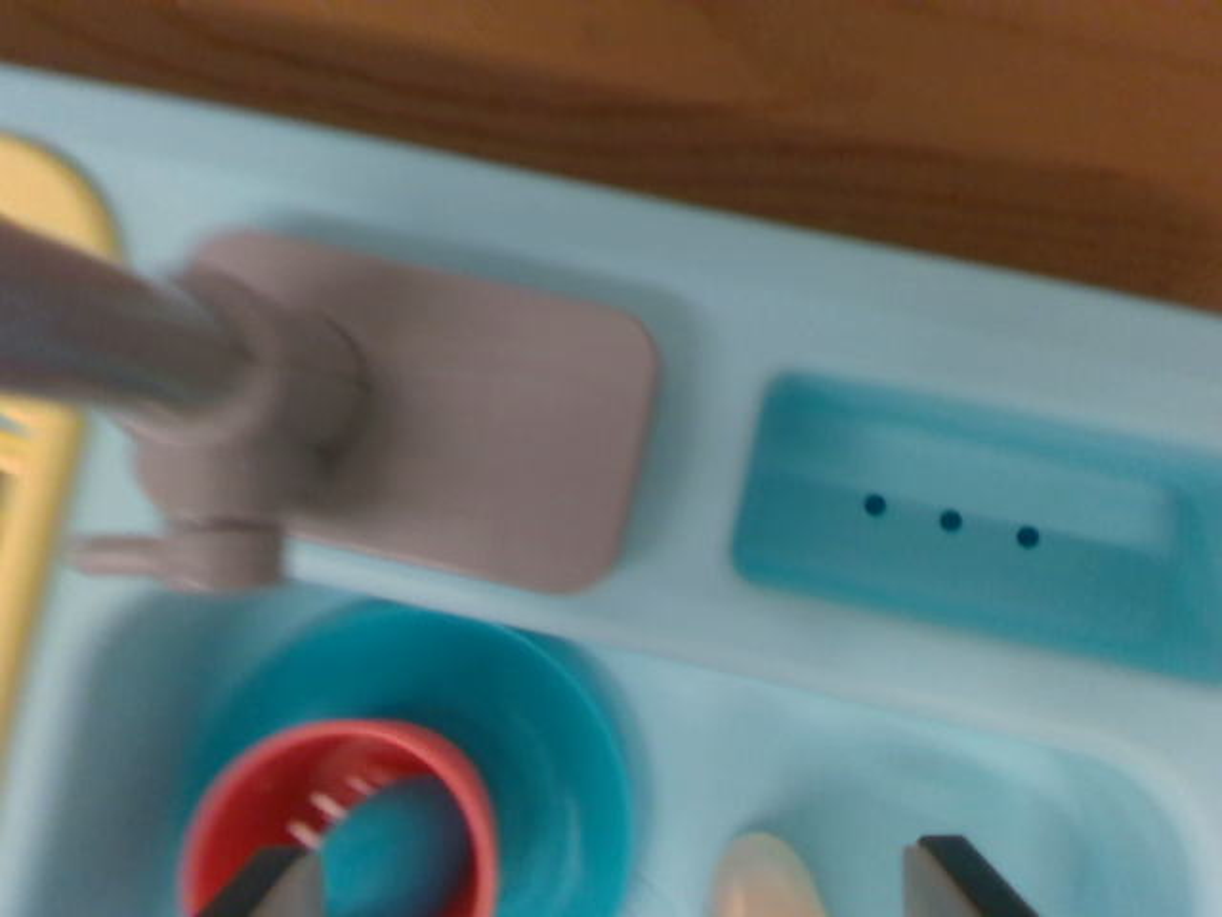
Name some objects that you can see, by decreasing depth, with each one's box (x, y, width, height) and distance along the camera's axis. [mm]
1. blue bowl: [187, 602, 445, 315], 257 mm
2. light blue toy sink: [0, 69, 1222, 848], 247 mm
3. red cup: [179, 720, 319, 197], 239 mm
4. beige plastic toy: [0, 136, 118, 607], 208 mm
5. gray toy faucet: [0, 224, 659, 368], 155 mm

